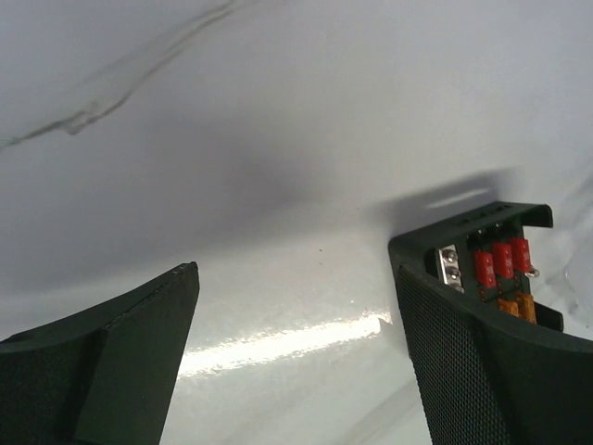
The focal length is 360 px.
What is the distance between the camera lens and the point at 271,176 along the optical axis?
18.6cm

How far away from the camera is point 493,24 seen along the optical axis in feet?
0.689

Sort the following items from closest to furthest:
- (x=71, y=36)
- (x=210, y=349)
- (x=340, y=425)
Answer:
(x=71, y=36) < (x=210, y=349) < (x=340, y=425)

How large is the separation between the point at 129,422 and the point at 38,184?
11.8cm

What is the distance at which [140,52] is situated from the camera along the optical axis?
161 mm

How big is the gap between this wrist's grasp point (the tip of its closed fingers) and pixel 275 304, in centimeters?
5.3

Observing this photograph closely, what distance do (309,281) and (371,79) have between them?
114mm

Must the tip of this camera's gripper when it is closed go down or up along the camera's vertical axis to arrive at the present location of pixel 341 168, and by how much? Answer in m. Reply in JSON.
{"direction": "up", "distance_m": 0.048}

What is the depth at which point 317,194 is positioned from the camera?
19.4 centimetres

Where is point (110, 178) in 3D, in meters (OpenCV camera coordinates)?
(-0.085, -0.021, 0.165)

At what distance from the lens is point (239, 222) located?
184mm

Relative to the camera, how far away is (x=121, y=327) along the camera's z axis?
0.087 meters

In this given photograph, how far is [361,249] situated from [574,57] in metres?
0.189

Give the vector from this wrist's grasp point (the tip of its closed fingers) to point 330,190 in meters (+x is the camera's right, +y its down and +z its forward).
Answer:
(0.024, -0.036, 0.046)

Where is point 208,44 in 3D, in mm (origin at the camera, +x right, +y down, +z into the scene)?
(-41, -84, 169)

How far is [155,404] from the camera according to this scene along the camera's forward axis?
107 millimetres

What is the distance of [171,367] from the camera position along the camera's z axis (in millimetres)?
120

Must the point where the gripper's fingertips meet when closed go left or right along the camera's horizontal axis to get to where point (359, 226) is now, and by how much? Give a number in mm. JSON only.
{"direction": "right", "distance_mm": 41}

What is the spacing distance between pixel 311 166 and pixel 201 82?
0.221ft

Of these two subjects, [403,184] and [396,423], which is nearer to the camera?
[403,184]

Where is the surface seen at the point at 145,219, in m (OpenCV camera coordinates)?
(-0.072, -0.002, 0.171)

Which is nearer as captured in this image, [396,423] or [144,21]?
[144,21]

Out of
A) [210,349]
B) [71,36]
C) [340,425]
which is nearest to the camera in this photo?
[71,36]

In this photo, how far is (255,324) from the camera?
0.194 meters

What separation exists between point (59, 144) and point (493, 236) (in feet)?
0.736

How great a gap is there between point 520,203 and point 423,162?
63mm

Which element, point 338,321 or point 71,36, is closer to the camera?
point 71,36
